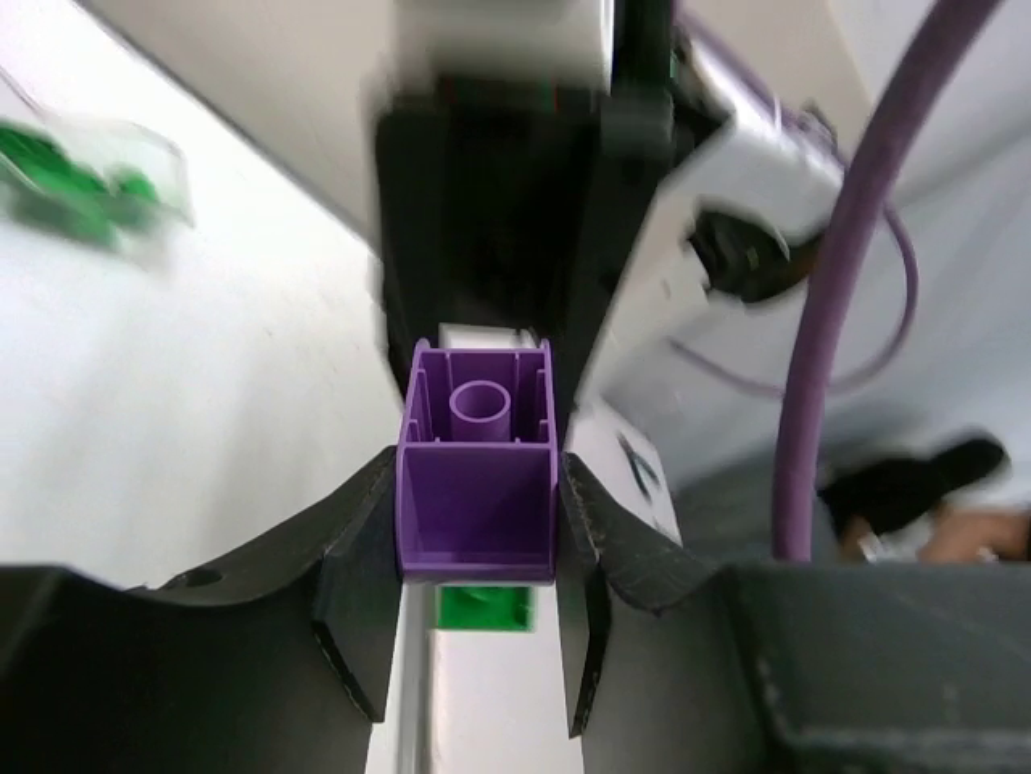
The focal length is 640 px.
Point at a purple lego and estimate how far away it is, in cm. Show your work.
Location: (477, 450)
Edge pixels: (397, 461), (556, 461)
Size in the image = 556 − 397 = 159 px
Real size ≈ 3.2 cm
Distance from the camera = focal length × real size ÷ size in the image = 640 × 3.2 ÷ 159 = 12.9 cm
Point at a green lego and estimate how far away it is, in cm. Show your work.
Location: (467, 608)
Edge pixels: (438, 609), (532, 609)
Size in the image = 532 − 438 = 94 px
Real size ≈ 3.0 cm
Distance from the camera = focal length × real size ÷ size in the image = 640 × 3.0 ÷ 94 = 20.4 cm
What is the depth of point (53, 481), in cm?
36.8
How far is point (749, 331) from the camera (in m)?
1.072
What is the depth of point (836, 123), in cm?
78.8
